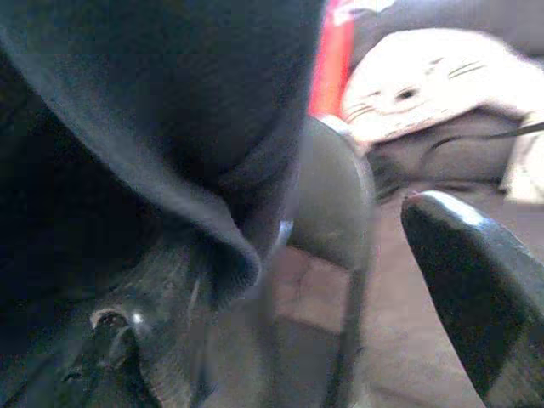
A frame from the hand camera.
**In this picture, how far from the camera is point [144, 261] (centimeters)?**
Estimated at 6.7 centimeters.

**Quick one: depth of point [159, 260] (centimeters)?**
About 6.5 centimeters.

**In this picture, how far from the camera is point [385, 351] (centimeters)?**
Roughly 57.4 centimeters.

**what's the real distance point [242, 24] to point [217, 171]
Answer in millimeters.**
Somewhere around 31 millimeters.

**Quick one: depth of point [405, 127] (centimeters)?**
Estimated at 83.7 centimeters.

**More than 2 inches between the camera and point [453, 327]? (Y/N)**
Y

